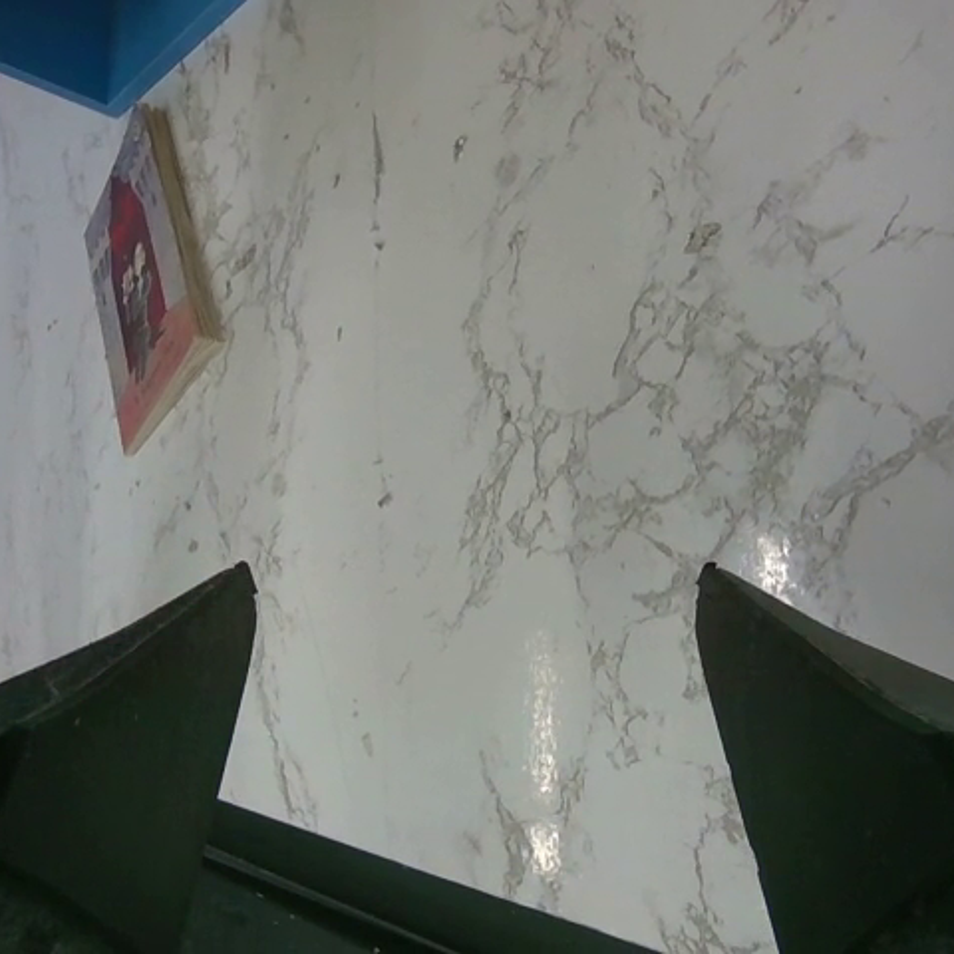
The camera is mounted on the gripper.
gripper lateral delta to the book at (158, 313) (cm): left 19.9
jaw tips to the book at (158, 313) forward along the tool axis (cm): 31.2
